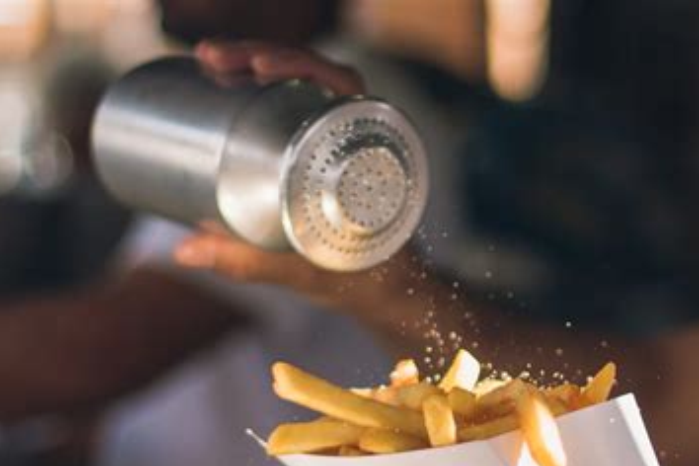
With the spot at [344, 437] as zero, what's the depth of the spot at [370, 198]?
6.3 inches.

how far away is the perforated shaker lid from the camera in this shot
41.9 inches.

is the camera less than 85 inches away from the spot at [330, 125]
Yes.

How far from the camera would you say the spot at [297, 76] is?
43.9 inches.

